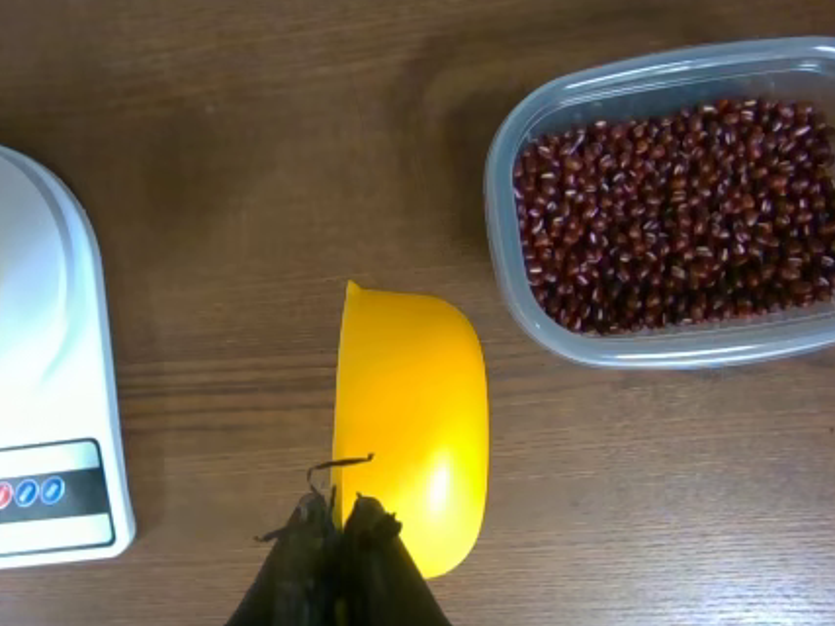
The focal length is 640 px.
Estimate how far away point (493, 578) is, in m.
0.311
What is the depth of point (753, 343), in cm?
23.6
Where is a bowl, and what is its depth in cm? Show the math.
Position in the image: (828, 71)
Endpoints: (690, 50), (738, 363)
Size in the image = sqrt((738 - 690)^2 + (363 - 50)^2) = 317 px
True size: about 12.2 cm
Distance from the camera = focal length * true size / size in the image = 640 * 12.2 / 317 = 24.6 cm
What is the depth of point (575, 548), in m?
0.308
